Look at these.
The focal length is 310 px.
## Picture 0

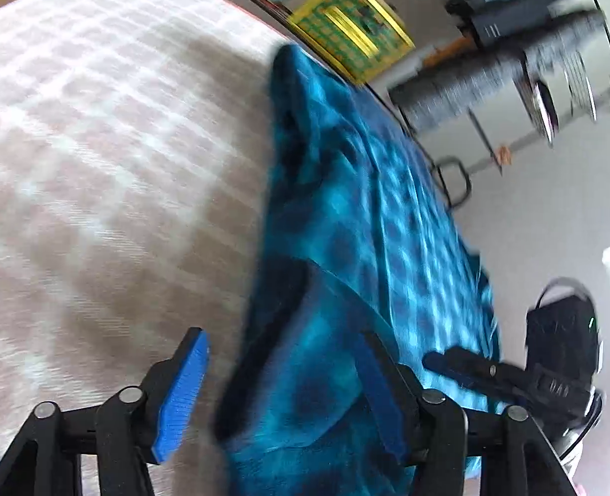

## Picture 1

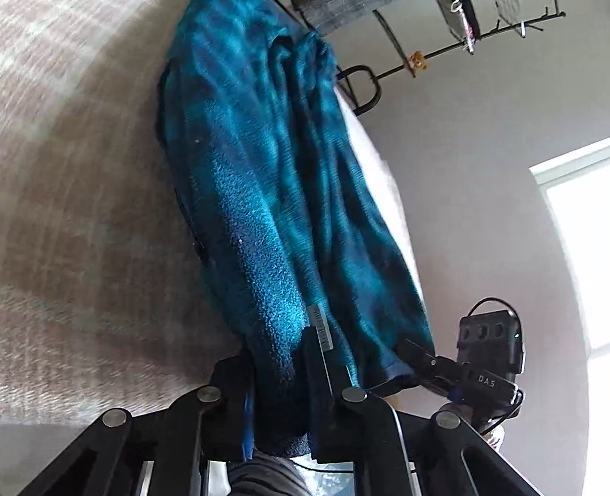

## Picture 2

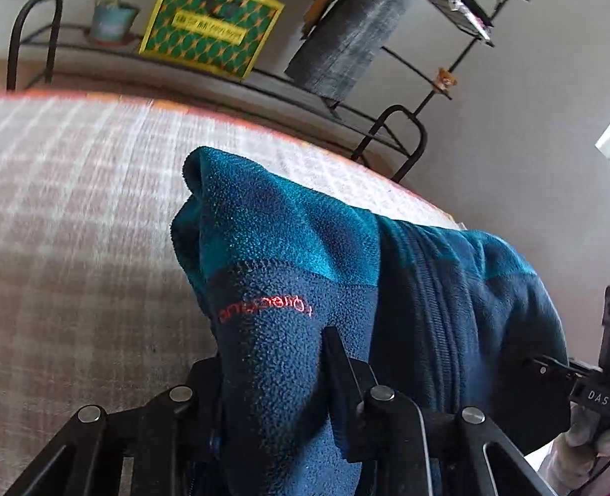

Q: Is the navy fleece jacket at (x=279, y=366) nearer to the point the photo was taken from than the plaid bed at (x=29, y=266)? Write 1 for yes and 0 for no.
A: 1
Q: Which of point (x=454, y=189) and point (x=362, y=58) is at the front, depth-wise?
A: Point (x=362, y=58)
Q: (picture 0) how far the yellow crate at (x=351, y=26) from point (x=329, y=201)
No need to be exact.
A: 0.90 meters
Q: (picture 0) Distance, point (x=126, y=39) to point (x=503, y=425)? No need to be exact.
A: 0.36 meters
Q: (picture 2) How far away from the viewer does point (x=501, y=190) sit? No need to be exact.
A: 1.13 meters
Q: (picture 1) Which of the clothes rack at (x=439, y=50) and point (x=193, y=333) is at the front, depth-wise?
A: Point (x=193, y=333)
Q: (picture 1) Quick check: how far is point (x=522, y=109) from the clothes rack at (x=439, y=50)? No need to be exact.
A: 0.51 meters
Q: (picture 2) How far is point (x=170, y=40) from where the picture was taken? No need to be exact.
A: 0.62 meters
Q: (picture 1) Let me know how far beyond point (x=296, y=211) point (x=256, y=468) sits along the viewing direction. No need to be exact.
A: 0.15 meters
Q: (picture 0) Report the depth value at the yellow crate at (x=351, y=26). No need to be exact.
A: 0.80 meters
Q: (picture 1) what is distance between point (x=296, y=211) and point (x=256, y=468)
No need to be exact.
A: 0.39 meters
